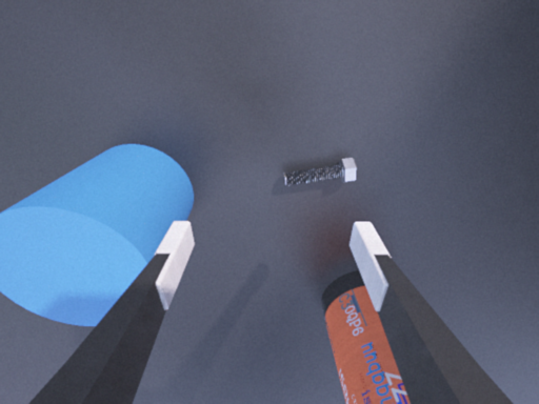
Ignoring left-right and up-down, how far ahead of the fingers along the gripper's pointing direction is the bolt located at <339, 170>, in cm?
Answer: 4.7 cm.
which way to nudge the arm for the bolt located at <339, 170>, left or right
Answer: Right.
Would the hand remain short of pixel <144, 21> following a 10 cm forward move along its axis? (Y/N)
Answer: N.
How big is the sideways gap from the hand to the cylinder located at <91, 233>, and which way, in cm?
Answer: 6.0 cm left.
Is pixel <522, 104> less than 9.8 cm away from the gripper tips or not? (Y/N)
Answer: N.
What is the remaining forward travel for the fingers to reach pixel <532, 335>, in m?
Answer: 0.061 m.
